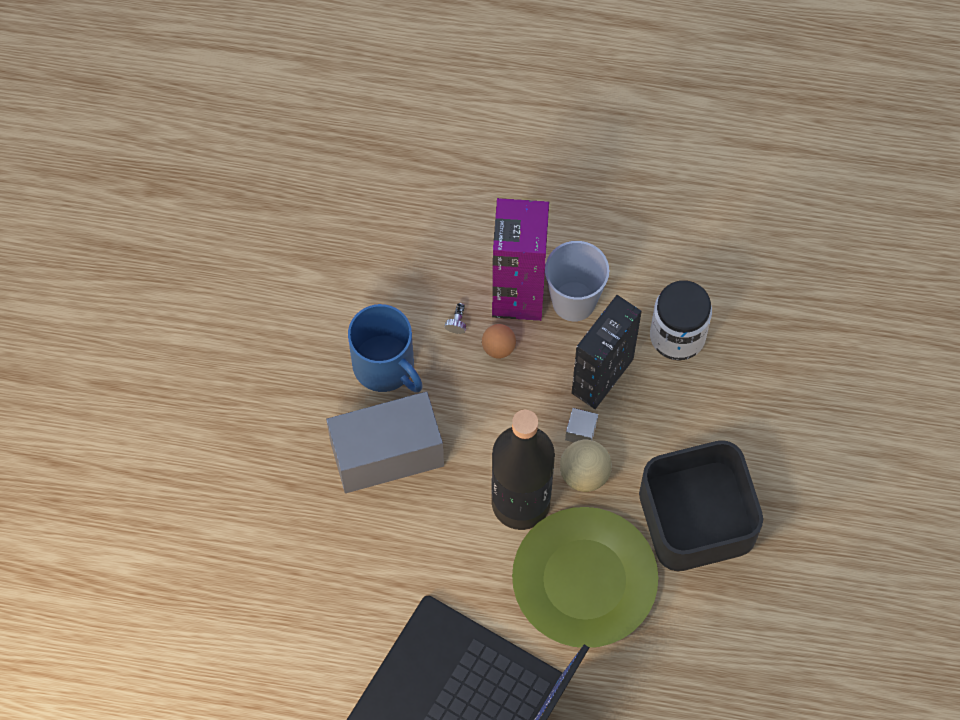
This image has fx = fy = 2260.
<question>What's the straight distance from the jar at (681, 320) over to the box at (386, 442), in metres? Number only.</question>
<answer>0.41</answer>
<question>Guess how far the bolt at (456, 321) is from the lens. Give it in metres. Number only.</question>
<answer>2.97</answer>
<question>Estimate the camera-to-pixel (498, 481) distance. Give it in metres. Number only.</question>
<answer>2.76</answer>
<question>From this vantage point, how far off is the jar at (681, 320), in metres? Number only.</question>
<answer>2.88</answer>
